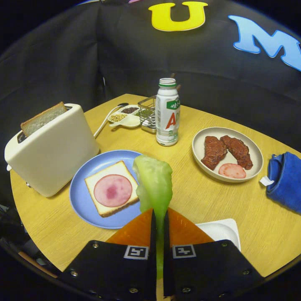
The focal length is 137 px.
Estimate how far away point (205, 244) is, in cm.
6.6
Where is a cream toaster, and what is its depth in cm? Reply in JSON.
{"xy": [55, 149], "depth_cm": 22.8}
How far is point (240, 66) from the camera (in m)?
0.357
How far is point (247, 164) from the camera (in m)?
0.309
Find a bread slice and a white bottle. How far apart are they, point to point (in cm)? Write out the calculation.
Bread slice: at (105, 208), depth ~ 22.3 cm
White bottle: at (167, 112), depth ~ 30.4 cm
Gap in the image plane ~ 25.9 cm
Depth gap = 30.4 - 22.3 = 8.1 cm
Distance = sqrt(gap in the image plane**2 + depth gap**2) = sqrt(25.9**2 + 8.1**2) = 27.1 cm
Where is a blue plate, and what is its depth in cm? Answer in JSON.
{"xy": [86, 209], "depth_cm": 22.9}
